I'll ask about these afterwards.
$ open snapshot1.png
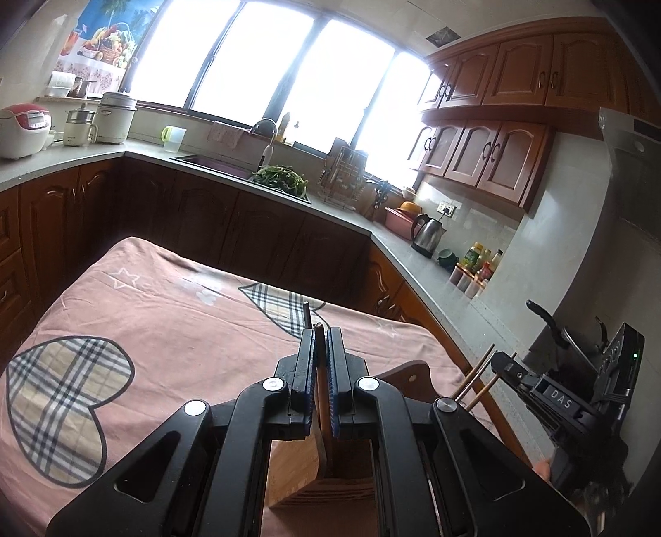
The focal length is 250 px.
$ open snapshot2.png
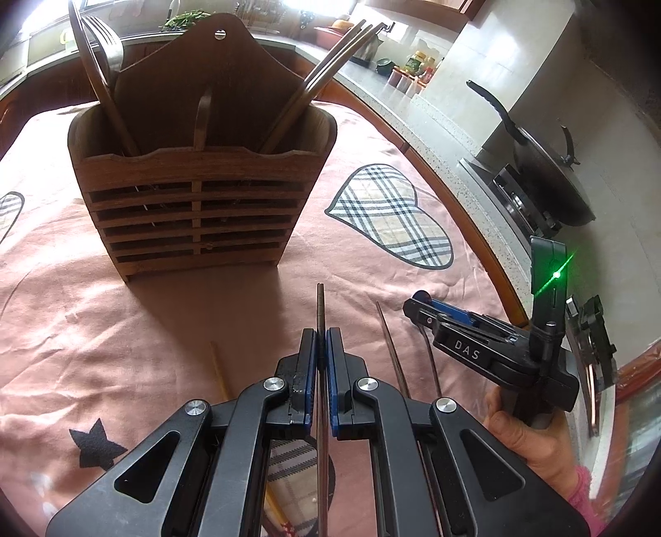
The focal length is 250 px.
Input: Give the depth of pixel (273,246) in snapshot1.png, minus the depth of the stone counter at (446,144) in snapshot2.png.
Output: 0.783 m
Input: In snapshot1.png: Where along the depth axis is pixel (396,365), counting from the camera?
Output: 0.475 m
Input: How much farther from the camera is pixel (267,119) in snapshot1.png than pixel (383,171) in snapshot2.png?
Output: 1.021 m
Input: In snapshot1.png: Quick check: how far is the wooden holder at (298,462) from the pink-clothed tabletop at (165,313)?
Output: 0.302 m
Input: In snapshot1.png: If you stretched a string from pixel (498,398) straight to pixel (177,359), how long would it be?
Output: 0.638 m
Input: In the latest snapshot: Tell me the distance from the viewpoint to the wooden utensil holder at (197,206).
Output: 0.139 m
